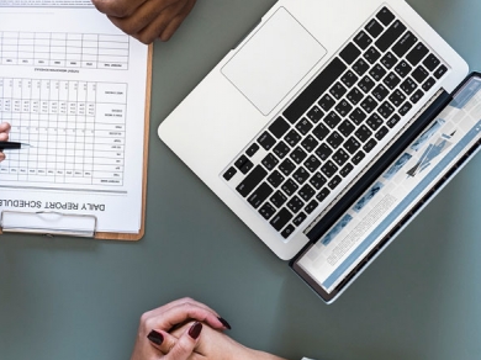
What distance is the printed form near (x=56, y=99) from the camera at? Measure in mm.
1135 millimetres
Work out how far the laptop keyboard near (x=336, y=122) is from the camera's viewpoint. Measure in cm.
110.4 centimetres
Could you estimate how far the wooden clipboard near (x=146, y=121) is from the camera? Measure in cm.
112.9 centimetres
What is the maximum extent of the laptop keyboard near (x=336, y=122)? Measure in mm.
271 millimetres
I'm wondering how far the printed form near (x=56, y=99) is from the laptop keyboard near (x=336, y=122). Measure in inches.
12.9 inches
